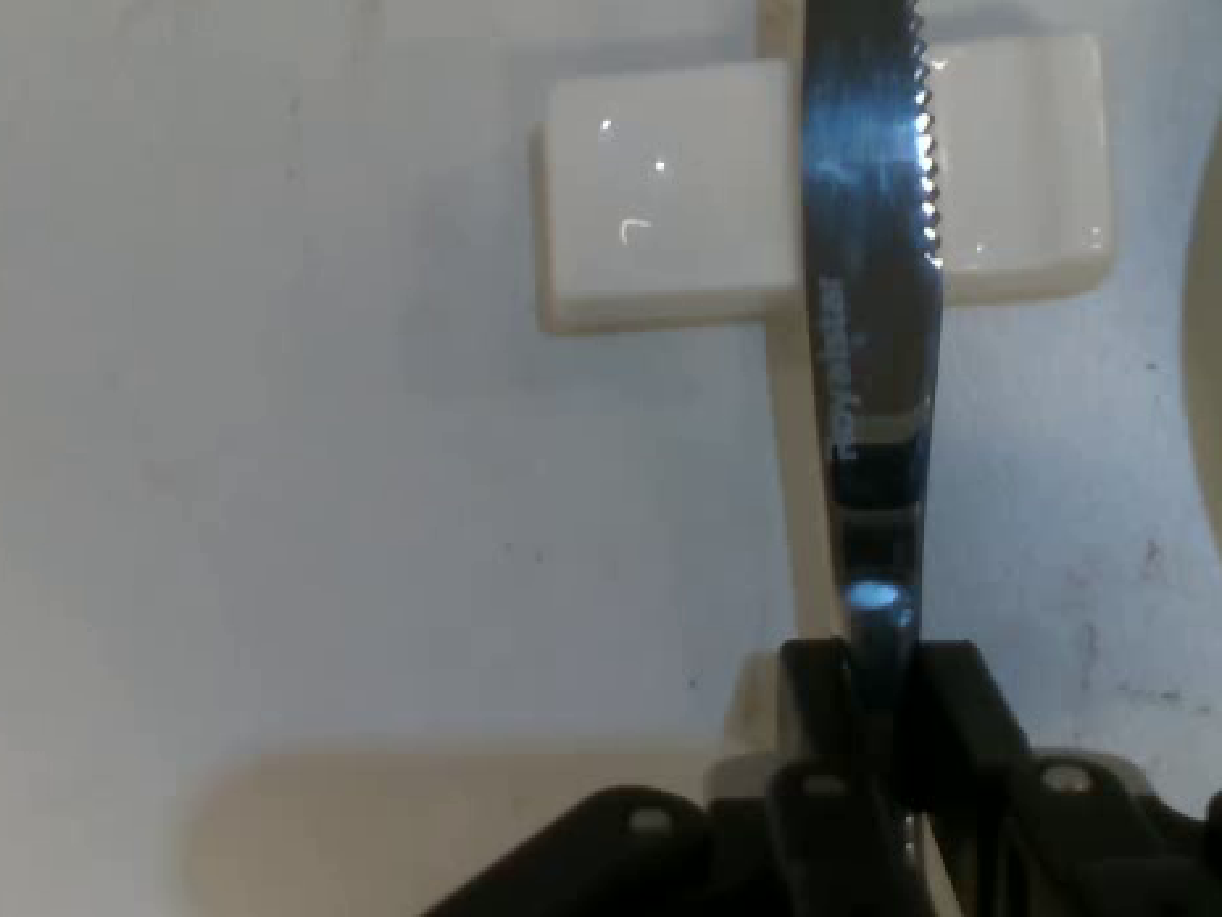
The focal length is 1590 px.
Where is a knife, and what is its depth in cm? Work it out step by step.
Position in the image: (870, 175)
Edge pixels: (804, 271), (941, 266)
Apparent size = sqrt((941 - 804)^2 + (271 - 266)^2) = 137 px
Real size: about 1.4 cm
Distance = focal length * real size / apparent size = 1590 * 1.4 / 137 = 16.2 cm
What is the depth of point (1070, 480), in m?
0.219
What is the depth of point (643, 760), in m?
0.222
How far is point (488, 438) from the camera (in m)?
0.229
